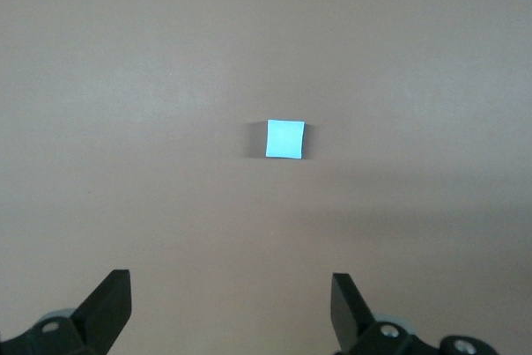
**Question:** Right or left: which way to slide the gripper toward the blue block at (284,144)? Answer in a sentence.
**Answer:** Relative to the end effector, the blue block at (284,144) falls on the right.

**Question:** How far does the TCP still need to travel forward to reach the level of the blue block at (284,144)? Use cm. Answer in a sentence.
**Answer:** Only counting the approach direction, the blue block at (284,144) is forward of the fingertip plane by 41 centimeters.

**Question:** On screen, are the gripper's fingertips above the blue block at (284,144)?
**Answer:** No.

